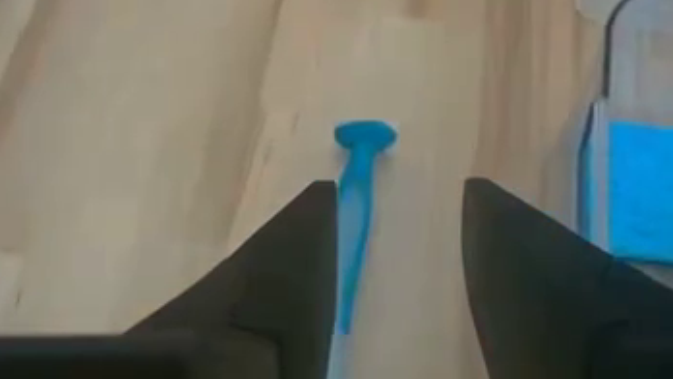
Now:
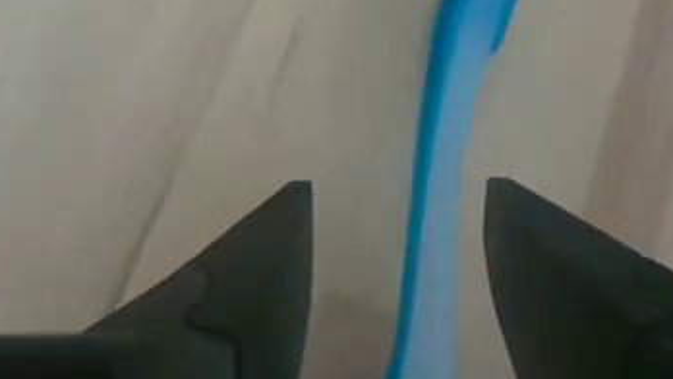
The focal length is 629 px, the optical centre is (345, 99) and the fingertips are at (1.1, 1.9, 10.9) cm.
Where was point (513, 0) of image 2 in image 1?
[352, 290]
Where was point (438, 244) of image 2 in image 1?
out of view
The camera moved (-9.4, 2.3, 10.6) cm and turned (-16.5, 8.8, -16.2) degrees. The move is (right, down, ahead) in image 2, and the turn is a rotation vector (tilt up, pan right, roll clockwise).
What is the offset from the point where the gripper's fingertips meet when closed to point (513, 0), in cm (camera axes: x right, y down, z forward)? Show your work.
Match in image 1: (352, 290)
Lens distortion: small
With the camera's turn undone = (352, 290) rotated by (16.5, -8.8, 16.2) degrees = (230, 88)
Parallax in x = 230 - 513 = -283 px
Pixels from centre = 230 - 345 = -115 px
Depth = (focal length * move right - pixels from centre * move ahead) / parallax = (629 * (-9.4) - (-115) * 10.6) / (-283) = (-5912.6 - (-1219)) / (-283) = -4693.6 / (-283) = 16.6 cm
Right of the camera = (x - centre x) * depth / focal length = (513 - 345) * 16.6 / 629 = 4.4 cm
Down from the camera = (y - centre y) * depth / focal length = (0 - 99) * 16.6 / 629 = -2.6 cm
Offset = (right, down, depth) - fingertips = (4.4, -2.6, 16.6) - (1.1, 1.9, 10.9) = (3.3, -4.5, 5.7) cm
Between the fingers? no
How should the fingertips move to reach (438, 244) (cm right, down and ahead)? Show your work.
Match in image 1: out of view, so can't triangulate
Depth by eye ~ 15.8 cm
Right of the camera = (x - centre x) * depth / focal length = (438 - 345) * 15.8 / 629 = 2.3 cm
Down from the camera = (y - centre y) * depth / focal length = (244 - 99) * 15.8 / 629 = 3.6 cm
Offset = (right, down, depth) - fingertips = (2.3, 3.6, 15.8) - (1.1, 1.9, 10.9) = (1.2, 1.7, 4.9) cm
Between the fingers? no
